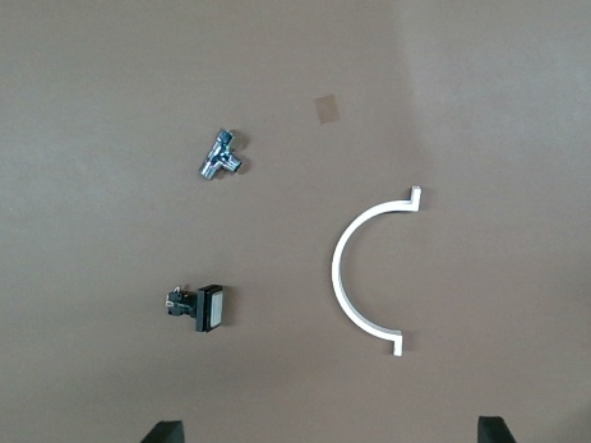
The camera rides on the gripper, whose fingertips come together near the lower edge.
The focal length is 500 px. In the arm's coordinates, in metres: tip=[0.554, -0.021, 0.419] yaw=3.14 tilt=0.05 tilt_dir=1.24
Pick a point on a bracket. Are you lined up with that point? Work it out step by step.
Bracket: pixel (337, 270)
Going straight down, the gripper lands at: (362, 246)
Error right in the image ≈ -0.028 m
Error up in the image ≈ -0.023 m
Image right, in the arm's axes = (cos(yaw), sin(yaw)) = (cos(3.14), sin(3.14)) = (-1.000, 0.002)
Image up, in the arm's axes = (-sin(yaw), cos(yaw)) = (-0.002, -1.000)
Move = error right · image right + error up · image up = -0.028 · (-1.000, 0.002) + (-0.023) · (-0.002, -1.000) = (0.028, 0.023) m
Target = tip + move = (0.554, -0.021) + (0.028, 0.023) = (0.582, 0.002) m
Length of the move = √(0.028² + 0.023²) = 0.036 m
Lined up (within 0.02 m)? 0.036 ≥ 0.02, so no
